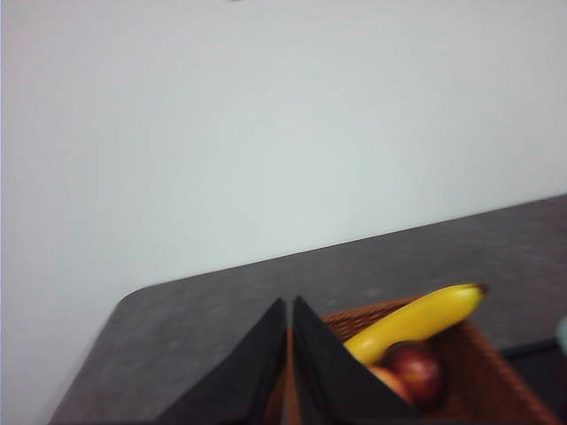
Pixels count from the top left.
How far from the camera would you say the wicker basket at (483, 376) is? Answer in cm. Just the number. Answer: 36.8
How far from the camera would you say the point at (13, 181) is? Answer in cm. Just the number. Answer: 68.4
How far from the camera would you say the point at (545, 64) is? Answer in cm. Just the number. Answer: 74.6
